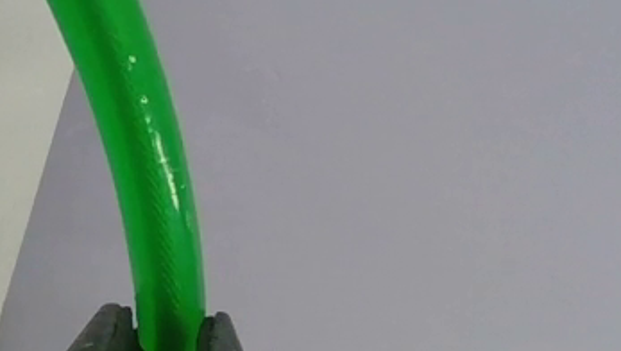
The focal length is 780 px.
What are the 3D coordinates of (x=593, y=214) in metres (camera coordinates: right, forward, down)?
(0.208, 0.613, 0.030)

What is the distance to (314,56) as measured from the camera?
0.604 metres

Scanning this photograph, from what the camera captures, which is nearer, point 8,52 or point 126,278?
point 8,52

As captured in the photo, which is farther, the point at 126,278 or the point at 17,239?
the point at 126,278

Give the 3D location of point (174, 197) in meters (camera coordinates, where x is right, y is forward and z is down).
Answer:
(-0.022, 0.124, 0.004)

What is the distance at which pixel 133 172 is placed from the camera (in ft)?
0.393

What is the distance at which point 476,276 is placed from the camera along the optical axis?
631mm

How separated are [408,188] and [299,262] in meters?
0.106

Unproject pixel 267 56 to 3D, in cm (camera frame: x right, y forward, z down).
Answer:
(-3.5, 60.7, -9.1)

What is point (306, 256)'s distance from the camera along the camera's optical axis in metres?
0.639

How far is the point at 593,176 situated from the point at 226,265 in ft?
0.947

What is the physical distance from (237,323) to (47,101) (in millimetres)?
250

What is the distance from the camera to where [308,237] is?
63.6 cm

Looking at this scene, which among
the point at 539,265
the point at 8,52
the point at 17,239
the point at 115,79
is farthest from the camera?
the point at 539,265

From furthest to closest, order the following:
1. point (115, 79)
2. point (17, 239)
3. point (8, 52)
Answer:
1. point (17, 239)
2. point (8, 52)
3. point (115, 79)

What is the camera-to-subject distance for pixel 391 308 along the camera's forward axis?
2.108 feet

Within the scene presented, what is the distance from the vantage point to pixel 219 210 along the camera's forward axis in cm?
63.7

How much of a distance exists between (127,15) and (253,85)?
19.80 inches

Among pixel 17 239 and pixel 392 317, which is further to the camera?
pixel 392 317

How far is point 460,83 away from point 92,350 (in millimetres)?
517

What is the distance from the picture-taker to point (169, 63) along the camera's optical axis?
2.009 feet

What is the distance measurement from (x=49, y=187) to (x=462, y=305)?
1.169 feet

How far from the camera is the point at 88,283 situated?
26.16 inches
